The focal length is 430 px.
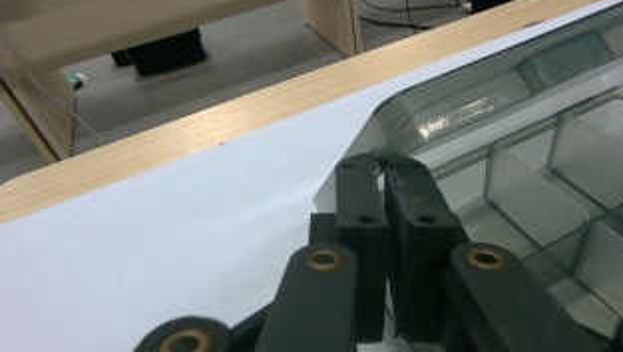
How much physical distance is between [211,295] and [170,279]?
41 millimetres

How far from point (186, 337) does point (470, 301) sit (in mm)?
40

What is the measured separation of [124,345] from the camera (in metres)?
0.274

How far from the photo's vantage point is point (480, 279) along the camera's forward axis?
0.207 feet

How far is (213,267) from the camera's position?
29.3cm

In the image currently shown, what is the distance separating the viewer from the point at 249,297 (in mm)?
264

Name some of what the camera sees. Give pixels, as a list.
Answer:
- white table cover (138,221)

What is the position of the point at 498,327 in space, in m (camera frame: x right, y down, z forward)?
(0.024, 0.019, 0.053)

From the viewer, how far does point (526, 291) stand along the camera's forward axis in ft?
0.199

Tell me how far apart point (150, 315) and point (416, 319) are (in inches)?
9.70

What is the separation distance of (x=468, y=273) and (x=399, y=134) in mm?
53

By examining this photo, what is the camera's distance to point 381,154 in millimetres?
118

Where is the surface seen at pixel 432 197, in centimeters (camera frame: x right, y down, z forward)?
(2.4, 0.4, 8.5)

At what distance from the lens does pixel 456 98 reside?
0.365ft

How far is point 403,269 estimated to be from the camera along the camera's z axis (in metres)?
0.078
